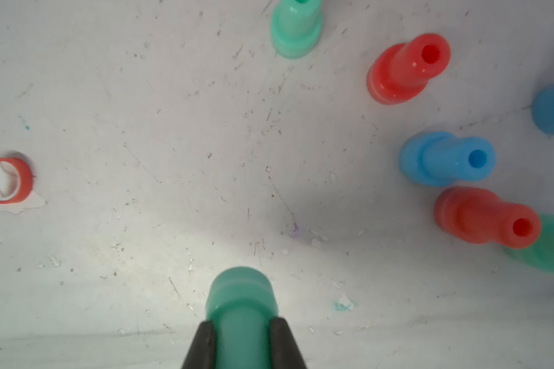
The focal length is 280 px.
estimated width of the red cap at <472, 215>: 23 millimeters.
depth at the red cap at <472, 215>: 132 millimeters.
